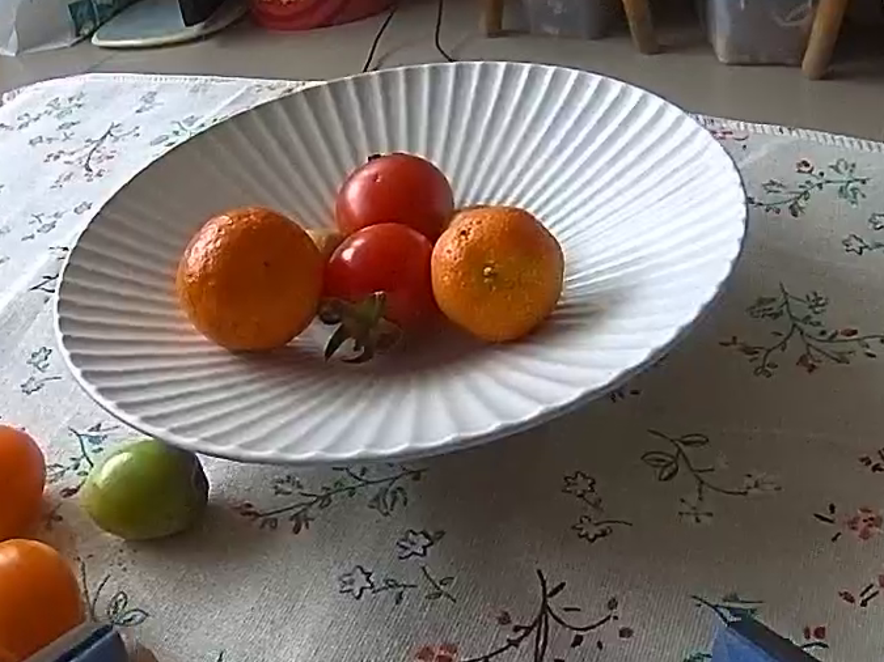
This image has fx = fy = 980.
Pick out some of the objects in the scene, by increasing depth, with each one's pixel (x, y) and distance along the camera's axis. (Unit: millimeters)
1. green fruit: [144, 488], 245 mm
2. red tomato: [390, 259], 272 mm
3. white fluted plate: [647, 211], 285 mm
4. red tomato: [409, 190], 300 mm

